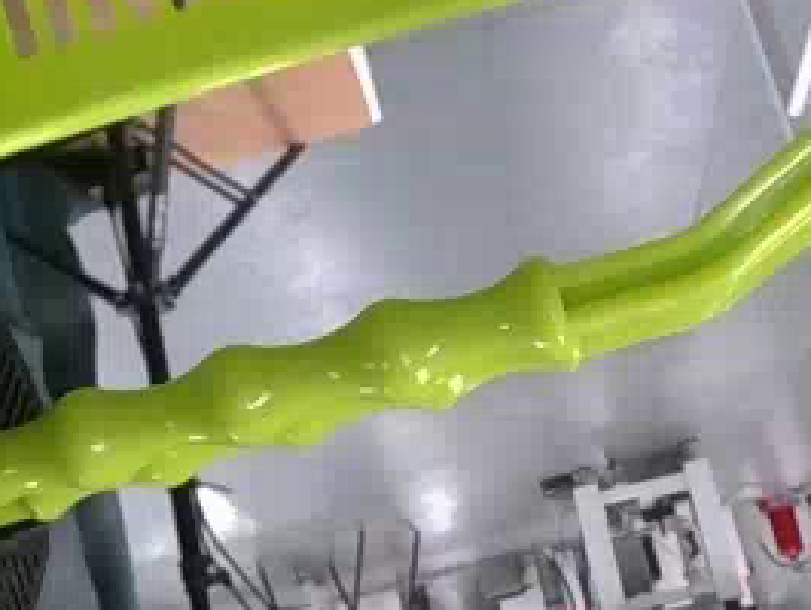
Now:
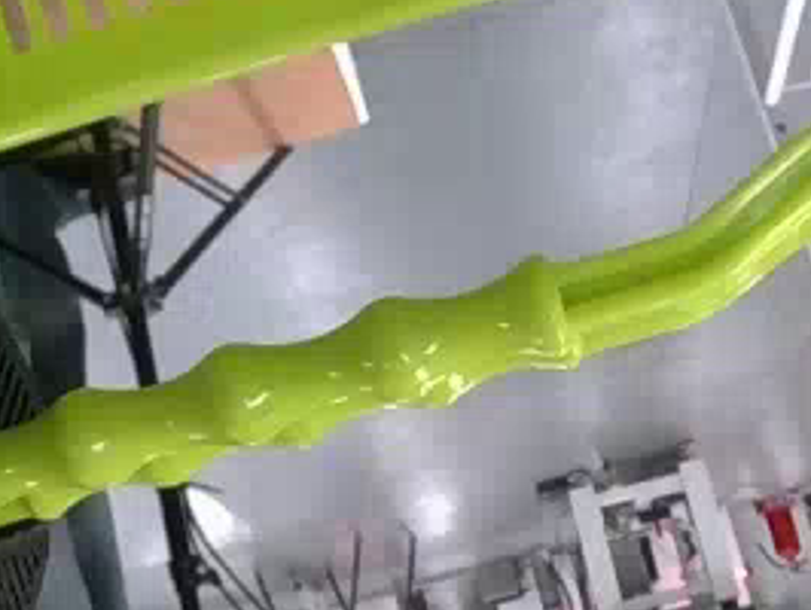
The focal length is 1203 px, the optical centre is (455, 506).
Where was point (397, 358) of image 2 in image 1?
moved
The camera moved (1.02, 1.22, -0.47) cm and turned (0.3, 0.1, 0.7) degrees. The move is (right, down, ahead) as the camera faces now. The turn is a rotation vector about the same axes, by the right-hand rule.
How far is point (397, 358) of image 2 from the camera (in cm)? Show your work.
Same point in image 1: it moved, so can't triangulate
Depth by eye: about 15.9 cm
